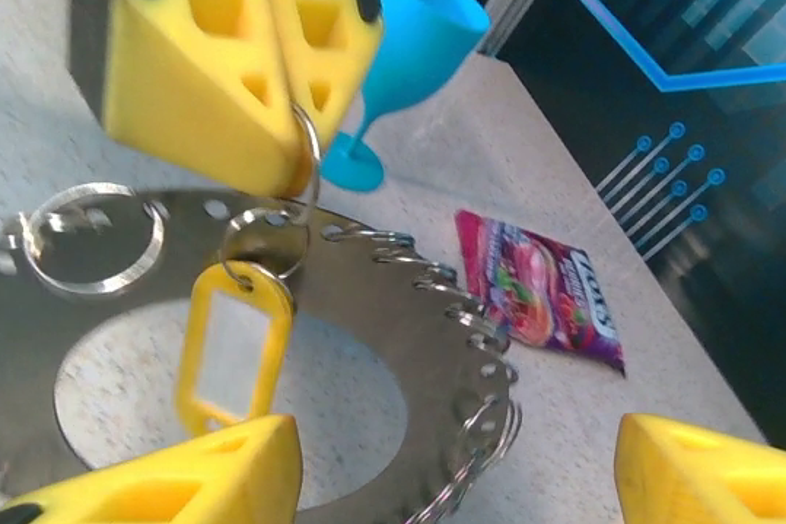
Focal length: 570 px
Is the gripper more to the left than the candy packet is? yes
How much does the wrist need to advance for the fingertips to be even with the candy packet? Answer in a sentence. For the fingertips to be even with the candy packet, the arm must advance 0.341 meters.
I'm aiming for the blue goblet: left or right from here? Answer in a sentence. The blue goblet lies to the gripper's left.
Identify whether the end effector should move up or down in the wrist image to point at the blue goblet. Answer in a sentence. From the wrist cam's viewpoint, getting the tool on the blue goblet means going up.
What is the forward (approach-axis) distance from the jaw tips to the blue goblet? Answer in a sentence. The blue goblet lies ahead of the gripper tips, along the gripper axis, by 0.324 meters.
